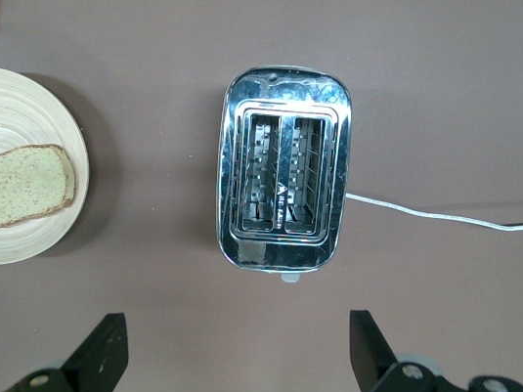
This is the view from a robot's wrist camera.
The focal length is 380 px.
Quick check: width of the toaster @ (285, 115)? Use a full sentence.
For the toaster @ (285, 115), the width is 0.152 m.
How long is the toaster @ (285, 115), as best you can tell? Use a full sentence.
The length of the toaster @ (285, 115) is about 0.246 m.
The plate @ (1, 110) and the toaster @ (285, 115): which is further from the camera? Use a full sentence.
Checking the plate @ (1, 110) against the toaster @ (285, 115), the farther from the camera turns out to be the plate.
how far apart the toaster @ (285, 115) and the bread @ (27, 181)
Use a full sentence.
The bread @ (27, 181) lies at a distance from the toaster @ (285, 115) of about 0.428 m.
